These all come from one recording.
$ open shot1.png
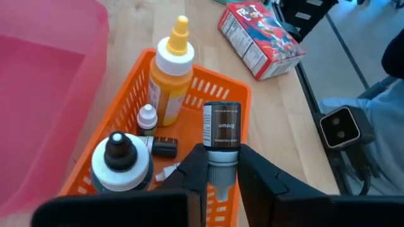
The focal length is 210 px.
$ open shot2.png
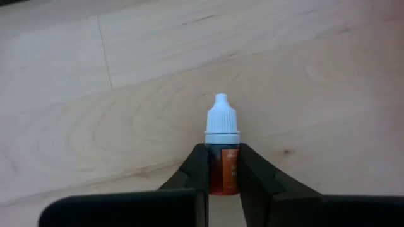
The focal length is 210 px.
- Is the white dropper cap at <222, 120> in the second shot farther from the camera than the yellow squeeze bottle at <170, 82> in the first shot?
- no
